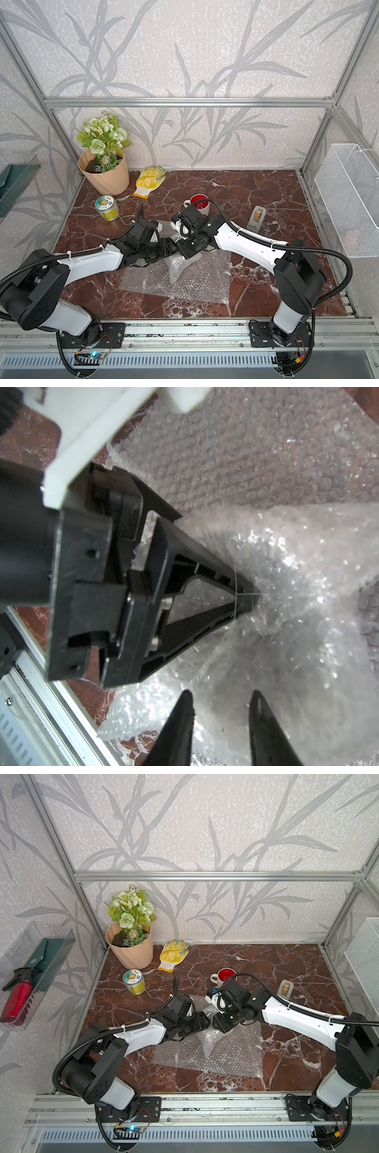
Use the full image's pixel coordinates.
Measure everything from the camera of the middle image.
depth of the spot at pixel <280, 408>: 0.169 meters
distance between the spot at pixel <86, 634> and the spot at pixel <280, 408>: 0.207 meters
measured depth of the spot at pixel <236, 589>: 0.112 meters
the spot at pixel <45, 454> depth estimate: 0.278 meters
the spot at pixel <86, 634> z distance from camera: 0.088 meters
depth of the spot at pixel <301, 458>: 0.163 meters
